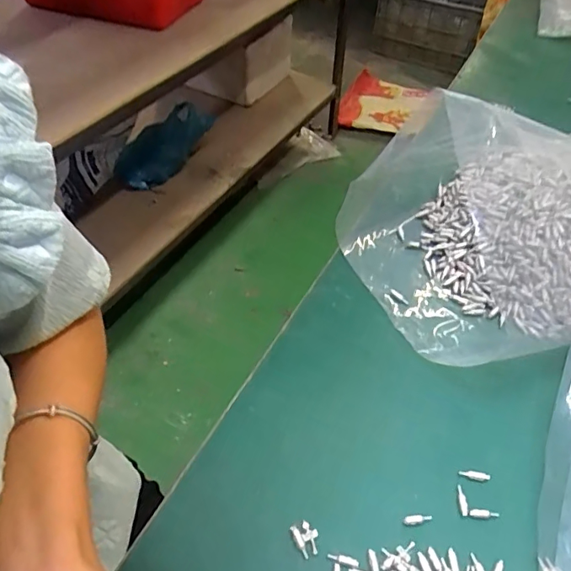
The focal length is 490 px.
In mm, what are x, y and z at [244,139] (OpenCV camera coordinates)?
(-122, -436, 1471)

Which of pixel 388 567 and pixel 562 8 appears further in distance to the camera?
pixel 562 8

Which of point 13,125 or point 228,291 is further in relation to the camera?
point 228,291

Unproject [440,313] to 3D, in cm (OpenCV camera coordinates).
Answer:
(14.1, 2.6, 45.1)

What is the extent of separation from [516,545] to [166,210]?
1223 millimetres

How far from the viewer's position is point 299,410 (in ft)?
1.263

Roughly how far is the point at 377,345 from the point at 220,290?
41.54 inches

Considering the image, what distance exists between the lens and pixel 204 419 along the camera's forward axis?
1.135m

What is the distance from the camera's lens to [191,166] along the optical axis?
1.495 meters

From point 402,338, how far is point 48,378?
279 millimetres

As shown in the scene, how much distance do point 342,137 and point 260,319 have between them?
949 mm

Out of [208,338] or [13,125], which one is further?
[208,338]

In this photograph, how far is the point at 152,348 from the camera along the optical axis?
125.4 cm

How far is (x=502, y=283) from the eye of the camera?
45.4cm

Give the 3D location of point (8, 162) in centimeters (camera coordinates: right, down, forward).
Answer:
(-13.6, -6.0, 24.1)

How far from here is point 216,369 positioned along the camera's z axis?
47.28 inches

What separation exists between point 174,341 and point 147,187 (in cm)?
44.6

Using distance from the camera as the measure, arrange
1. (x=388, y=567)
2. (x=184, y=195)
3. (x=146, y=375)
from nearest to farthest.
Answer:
(x=388, y=567) → (x=146, y=375) → (x=184, y=195)

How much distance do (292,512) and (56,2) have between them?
162.1 centimetres

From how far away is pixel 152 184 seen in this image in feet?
4.539

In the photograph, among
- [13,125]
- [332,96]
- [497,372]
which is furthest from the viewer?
[332,96]

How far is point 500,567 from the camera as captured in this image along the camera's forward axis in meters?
0.315

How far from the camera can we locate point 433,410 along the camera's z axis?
38.8 centimetres
